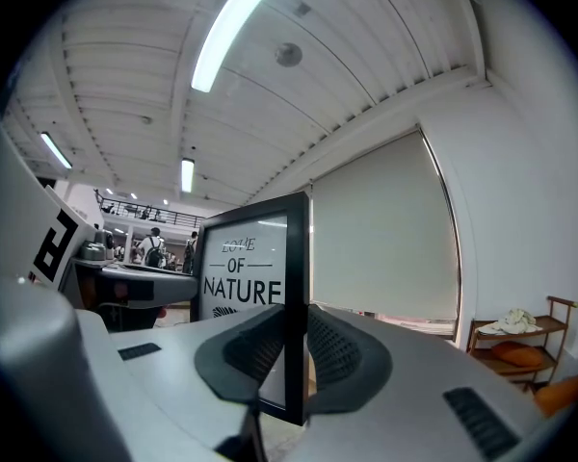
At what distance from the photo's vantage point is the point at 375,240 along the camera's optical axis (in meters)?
1.700

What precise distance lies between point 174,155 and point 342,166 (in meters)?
3.218

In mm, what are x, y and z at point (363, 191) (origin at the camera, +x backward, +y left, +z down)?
(-1931, -1082, -584)

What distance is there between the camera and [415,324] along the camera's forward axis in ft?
3.967

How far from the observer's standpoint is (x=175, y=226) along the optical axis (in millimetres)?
7857

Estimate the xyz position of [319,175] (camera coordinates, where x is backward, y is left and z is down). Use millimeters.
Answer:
(-2690, -585, -1079)

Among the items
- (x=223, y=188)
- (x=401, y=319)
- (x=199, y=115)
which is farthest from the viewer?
(x=223, y=188)

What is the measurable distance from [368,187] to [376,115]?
102.3cm

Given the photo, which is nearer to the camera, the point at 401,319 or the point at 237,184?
the point at 401,319

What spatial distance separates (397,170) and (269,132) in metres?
2.054

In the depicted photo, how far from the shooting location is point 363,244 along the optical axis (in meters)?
1.826

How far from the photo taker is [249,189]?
4056 mm

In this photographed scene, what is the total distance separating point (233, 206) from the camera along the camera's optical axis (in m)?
5.018

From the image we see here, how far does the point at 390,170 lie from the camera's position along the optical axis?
63.65 inches

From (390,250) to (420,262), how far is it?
37.2cm

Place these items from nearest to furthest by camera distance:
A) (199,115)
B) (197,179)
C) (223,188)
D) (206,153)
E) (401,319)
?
1. (401,319)
2. (199,115)
3. (206,153)
4. (197,179)
5. (223,188)

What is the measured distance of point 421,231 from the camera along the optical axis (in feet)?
4.125

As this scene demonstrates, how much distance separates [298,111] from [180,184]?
338.2 cm

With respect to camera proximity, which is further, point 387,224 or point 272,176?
point 272,176

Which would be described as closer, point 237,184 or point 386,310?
point 386,310

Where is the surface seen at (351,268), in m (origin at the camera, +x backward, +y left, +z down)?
(-1.921, -0.875, 0.525)

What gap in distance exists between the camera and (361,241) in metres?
1.859

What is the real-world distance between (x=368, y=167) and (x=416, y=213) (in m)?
0.973
